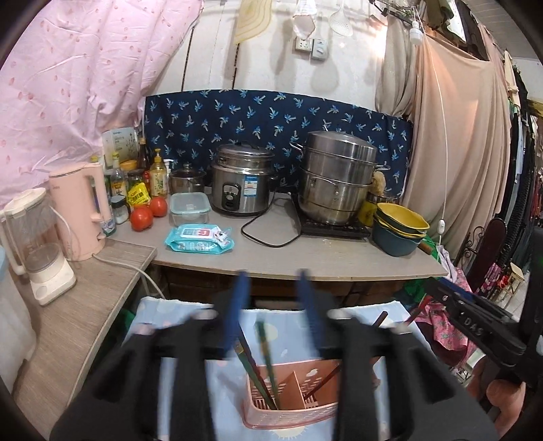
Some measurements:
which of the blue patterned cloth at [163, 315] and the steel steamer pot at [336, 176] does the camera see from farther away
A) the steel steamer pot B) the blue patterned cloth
A) the steel steamer pot

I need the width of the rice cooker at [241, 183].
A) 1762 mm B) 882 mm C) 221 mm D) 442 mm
C) 221 mm

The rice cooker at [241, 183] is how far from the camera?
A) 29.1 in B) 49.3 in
A) 29.1 in

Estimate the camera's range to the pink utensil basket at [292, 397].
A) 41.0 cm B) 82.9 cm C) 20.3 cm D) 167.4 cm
C) 20.3 cm

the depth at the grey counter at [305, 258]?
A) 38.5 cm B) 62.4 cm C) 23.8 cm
B) 62.4 cm

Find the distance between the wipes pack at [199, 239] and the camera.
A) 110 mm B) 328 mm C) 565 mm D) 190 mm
C) 565 mm

